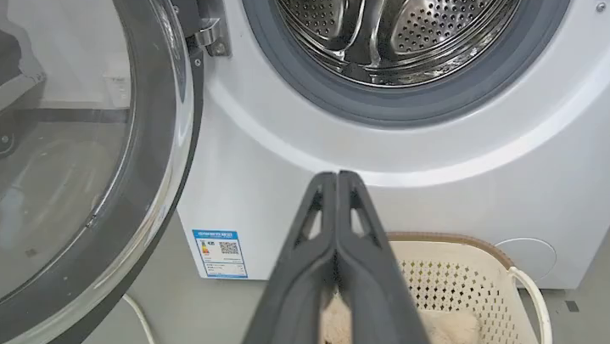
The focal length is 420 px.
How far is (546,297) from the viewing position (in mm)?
644

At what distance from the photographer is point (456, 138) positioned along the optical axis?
1.636 ft

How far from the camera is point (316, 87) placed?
49.0cm

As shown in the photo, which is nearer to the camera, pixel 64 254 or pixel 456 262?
pixel 64 254

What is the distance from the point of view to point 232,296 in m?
0.71

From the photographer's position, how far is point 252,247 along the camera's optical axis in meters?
0.64

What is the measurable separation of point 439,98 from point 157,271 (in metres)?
0.58

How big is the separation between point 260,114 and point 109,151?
0.20 metres

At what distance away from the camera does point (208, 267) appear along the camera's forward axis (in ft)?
2.25

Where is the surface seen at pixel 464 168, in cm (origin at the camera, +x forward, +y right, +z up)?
(51.2, 20.2, 0.4)

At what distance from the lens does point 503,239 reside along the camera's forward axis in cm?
56.6

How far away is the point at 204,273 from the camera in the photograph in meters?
0.70

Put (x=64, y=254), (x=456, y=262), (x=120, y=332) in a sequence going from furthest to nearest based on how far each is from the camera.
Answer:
(x=120, y=332) > (x=456, y=262) > (x=64, y=254)

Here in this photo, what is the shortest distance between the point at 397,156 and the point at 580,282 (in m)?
0.37

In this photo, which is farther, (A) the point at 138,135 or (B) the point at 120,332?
(B) the point at 120,332

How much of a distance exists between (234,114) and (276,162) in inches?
3.13

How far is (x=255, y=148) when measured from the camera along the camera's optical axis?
527mm

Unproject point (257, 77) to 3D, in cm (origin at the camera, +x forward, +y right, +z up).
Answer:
(49.1, -5.6, 11.0)

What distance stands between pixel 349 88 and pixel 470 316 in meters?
0.37

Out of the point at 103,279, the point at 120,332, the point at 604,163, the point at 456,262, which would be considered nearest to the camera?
the point at 103,279

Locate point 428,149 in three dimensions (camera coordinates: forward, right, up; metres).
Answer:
(0.513, 0.155, 0.028)

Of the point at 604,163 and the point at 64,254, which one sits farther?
the point at 604,163

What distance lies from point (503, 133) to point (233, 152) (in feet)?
1.10
